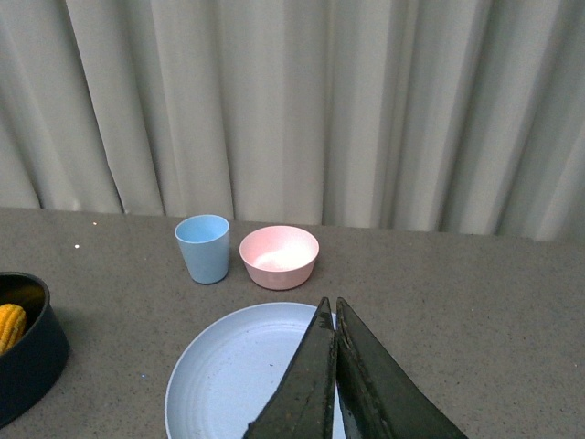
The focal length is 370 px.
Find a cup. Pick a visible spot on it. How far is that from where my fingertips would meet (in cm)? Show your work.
Where the fingertips would meet: at (321, 305), depth ≈ 10.0 cm
Cup: at (210, 264), depth ≈ 53.0 cm
Forward = object depth - fingertip depth = 53.0 - 10.0 = 43.0 cm
Right of the fingertips ≈ -12.7 cm
Down from the fingertips ≈ 3.7 cm
Straight-line distance = √(forward² + right² + down²) = √(43.0² + (-12.7)² + 3.7²) = 45.0 cm
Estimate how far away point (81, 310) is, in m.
0.506
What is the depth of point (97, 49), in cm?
54.8
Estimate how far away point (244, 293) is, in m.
0.536
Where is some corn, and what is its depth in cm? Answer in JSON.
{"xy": [13, 315], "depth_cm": 41.1}
